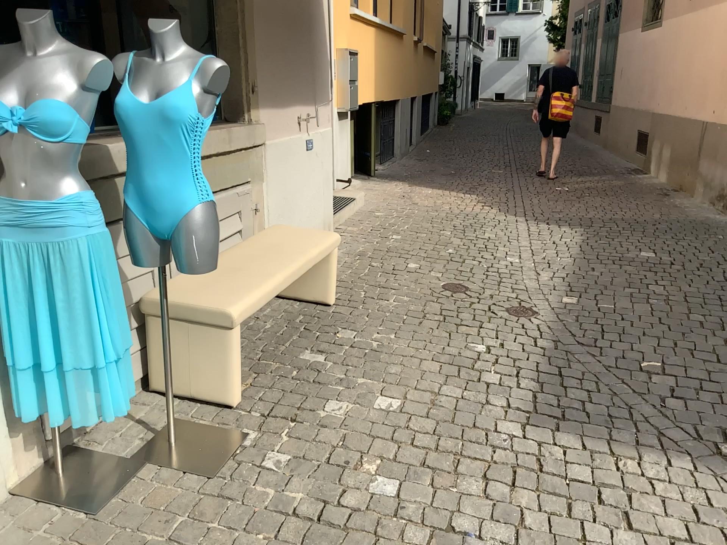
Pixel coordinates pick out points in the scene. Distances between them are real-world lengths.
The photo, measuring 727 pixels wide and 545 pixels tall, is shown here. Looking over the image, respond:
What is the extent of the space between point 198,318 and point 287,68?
205cm

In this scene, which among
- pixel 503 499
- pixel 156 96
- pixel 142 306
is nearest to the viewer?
pixel 156 96

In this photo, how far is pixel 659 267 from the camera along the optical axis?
16.0 ft

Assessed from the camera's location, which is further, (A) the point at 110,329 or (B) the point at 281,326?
(B) the point at 281,326

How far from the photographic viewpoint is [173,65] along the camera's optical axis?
1.91m

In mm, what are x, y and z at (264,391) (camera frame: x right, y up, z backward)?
(-434, -553, -2809)

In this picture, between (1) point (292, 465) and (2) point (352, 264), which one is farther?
(2) point (352, 264)

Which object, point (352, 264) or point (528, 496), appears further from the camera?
point (352, 264)

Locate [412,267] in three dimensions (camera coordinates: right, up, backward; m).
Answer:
(0.42, 0.05, -4.65)

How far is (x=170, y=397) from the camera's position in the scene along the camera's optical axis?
2.56 meters

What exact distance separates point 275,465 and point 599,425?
1.43m

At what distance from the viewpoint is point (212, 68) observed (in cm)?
197

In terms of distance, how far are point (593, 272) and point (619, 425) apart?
7.38 feet

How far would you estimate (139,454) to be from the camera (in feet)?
7.63

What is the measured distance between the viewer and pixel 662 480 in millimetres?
2334

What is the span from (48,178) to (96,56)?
38cm

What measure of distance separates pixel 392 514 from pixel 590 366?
164cm

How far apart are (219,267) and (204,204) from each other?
3.15 feet

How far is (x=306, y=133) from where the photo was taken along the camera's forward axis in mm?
4277

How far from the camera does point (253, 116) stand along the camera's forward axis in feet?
11.5

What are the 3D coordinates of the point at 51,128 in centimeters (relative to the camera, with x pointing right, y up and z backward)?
(-85, 40, -169)

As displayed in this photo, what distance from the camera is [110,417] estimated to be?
2000 mm

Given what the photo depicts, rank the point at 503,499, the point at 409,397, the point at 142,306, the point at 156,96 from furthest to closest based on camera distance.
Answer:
1. the point at 409,397
2. the point at 142,306
3. the point at 503,499
4. the point at 156,96
